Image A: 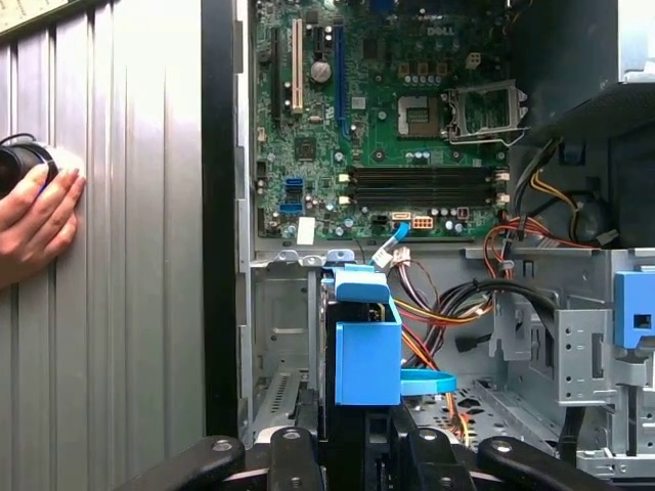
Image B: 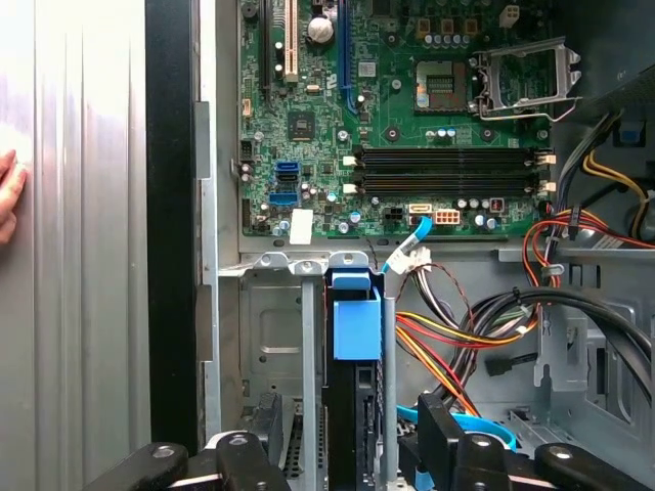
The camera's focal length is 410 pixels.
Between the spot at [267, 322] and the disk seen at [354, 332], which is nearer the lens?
The disk seen at [354, 332] is the nearer one.

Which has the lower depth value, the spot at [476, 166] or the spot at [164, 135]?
The spot at [164, 135] is closest.

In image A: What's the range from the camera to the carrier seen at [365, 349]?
About 11.9 centimeters from the camera.

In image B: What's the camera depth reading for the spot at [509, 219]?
I'd estimate 31.7 centimeters.

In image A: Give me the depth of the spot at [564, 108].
Maybe 31.0 centimeters.

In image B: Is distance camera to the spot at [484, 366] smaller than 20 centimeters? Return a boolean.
False

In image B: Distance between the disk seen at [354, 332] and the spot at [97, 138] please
approx 28.9 centimeters

